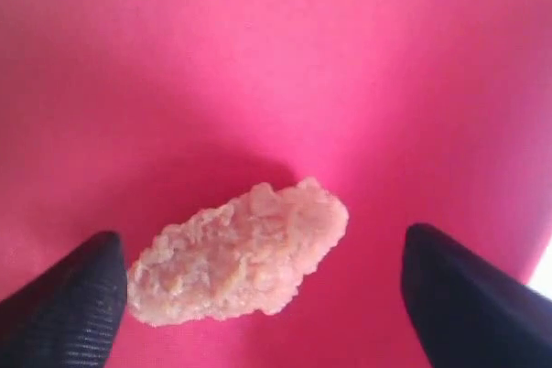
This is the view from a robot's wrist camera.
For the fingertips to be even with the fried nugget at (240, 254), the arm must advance 1.4 cm.
